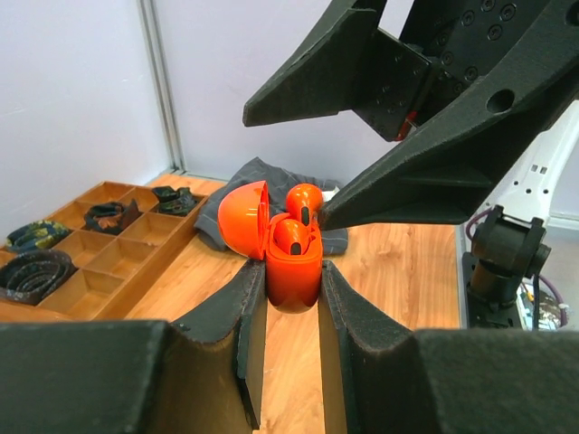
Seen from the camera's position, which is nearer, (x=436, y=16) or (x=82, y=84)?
(x=436, y=16)

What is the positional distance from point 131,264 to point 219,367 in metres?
0.624

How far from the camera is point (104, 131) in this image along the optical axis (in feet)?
2.497

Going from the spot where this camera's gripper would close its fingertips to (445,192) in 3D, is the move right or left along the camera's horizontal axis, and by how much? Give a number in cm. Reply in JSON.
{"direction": "right", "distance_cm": 7.3}

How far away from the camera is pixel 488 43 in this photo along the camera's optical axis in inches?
5.96

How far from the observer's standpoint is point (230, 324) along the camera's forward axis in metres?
0.077

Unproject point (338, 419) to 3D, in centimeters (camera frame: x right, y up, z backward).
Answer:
(0.9, -4.0, -7.0)

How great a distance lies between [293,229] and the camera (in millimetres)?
125

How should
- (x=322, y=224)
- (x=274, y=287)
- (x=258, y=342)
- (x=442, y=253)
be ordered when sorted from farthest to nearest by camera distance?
(x=442, y=253) → (x=322, y=224) → (x=274, y=287) → (x=258, y=342)

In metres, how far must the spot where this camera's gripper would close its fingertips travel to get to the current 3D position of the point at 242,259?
0.491

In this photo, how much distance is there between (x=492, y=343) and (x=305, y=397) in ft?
1.405

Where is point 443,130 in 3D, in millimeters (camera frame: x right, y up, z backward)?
(56, 34, -133)

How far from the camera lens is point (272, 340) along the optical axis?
483mm

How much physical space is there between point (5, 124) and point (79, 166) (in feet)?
0.513

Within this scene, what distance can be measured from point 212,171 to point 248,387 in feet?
3.130

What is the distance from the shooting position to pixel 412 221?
0.534 feet

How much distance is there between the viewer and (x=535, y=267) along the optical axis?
0.451 m

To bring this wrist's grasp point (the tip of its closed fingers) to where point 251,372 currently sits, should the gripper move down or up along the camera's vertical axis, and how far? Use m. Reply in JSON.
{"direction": "down", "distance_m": 0.017}

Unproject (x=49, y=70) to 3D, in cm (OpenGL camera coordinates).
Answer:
(-43.9, 26.8, -62.3)

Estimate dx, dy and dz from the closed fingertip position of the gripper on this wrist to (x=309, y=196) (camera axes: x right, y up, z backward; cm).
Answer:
(0.7, 2.8, 1.0)

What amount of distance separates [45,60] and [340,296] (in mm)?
750

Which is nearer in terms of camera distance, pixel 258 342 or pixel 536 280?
pixel 258 342

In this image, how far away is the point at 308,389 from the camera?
0.422 meters

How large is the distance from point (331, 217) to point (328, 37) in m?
0.097

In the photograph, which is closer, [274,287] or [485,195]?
[274,287]

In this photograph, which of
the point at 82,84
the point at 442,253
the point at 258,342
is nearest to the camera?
the point at 258,342

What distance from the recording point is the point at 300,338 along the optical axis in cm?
48.4
